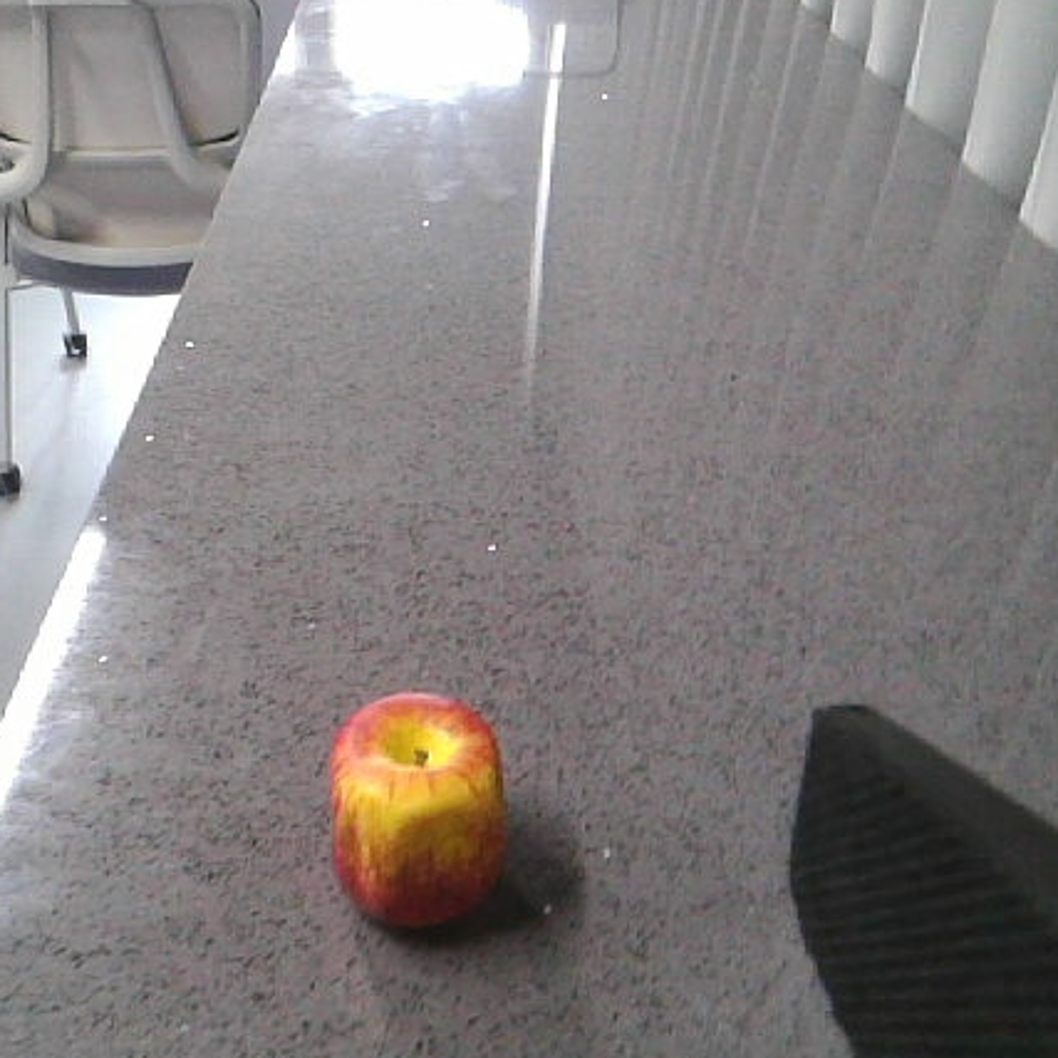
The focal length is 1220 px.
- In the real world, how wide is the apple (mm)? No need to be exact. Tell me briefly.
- Roughly 59 millimeters.
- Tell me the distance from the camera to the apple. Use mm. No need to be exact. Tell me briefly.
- Maybe 434 millimeters.
